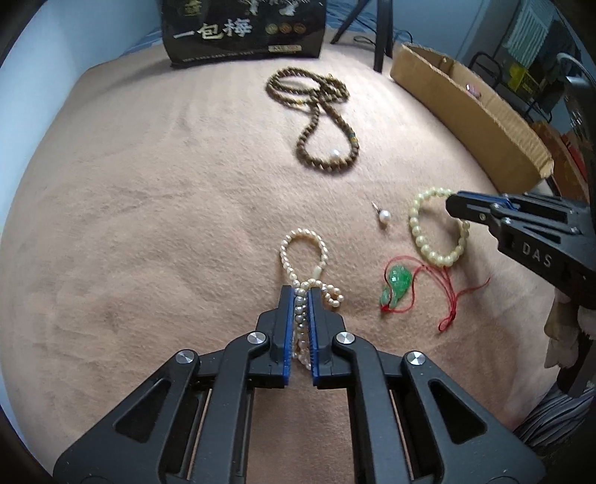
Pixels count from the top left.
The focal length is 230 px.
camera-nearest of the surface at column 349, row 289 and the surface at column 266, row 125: The surface at column 349, row 289
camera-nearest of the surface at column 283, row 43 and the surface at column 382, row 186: The surface at column 382, row 186
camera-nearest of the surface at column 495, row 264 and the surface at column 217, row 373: The surface at column 217, row 373
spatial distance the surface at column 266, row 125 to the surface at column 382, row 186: 0.114m
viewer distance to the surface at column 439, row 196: 0.171m
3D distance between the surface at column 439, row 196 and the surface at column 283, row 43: 0.291m
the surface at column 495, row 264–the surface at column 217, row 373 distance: 0.228m
